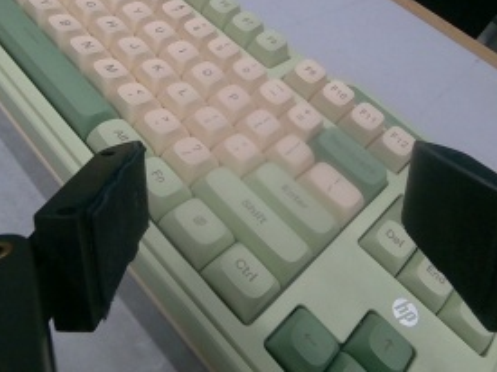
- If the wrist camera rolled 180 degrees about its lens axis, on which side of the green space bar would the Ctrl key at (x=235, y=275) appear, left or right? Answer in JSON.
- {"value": "left"}
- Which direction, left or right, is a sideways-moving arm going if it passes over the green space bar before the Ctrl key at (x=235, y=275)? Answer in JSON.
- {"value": "right"}
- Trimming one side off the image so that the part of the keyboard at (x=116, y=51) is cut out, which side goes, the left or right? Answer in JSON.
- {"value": "left"}
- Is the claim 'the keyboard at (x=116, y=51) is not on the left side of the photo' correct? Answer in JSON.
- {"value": "no"}
